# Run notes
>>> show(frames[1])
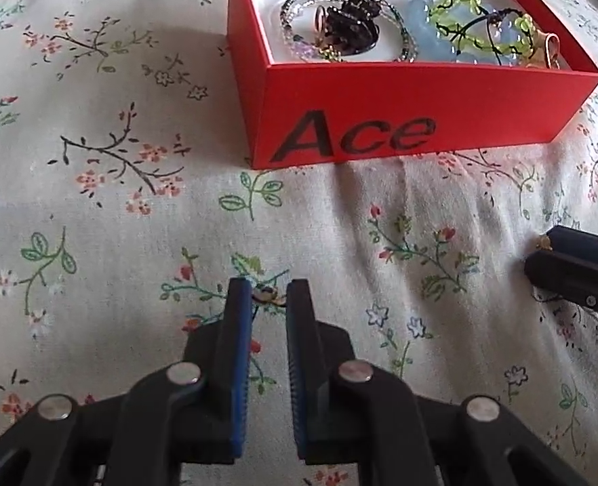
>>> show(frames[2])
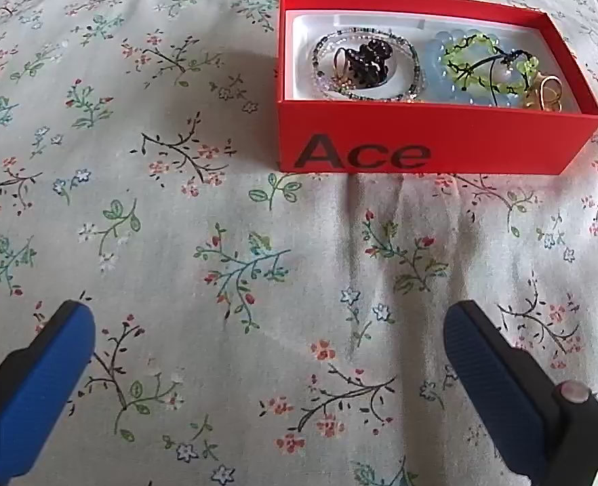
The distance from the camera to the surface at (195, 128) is 0.227 m.
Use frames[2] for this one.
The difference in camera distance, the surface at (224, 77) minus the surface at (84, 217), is 0.042 m.
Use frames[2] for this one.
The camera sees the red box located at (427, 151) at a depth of 0.204 m.
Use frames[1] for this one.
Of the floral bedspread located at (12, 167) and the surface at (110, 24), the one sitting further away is the surface at (110, 24).
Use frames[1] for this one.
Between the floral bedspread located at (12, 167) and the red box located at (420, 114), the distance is 0.166 m.
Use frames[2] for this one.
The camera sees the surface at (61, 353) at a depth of 0.082 m.
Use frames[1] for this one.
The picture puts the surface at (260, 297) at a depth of 0.145 m.
